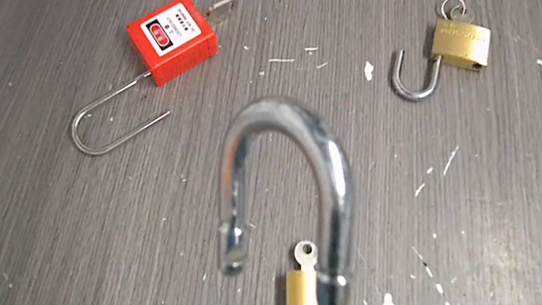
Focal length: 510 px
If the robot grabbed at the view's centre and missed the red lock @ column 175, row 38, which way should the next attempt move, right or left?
left
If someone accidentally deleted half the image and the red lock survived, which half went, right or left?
right
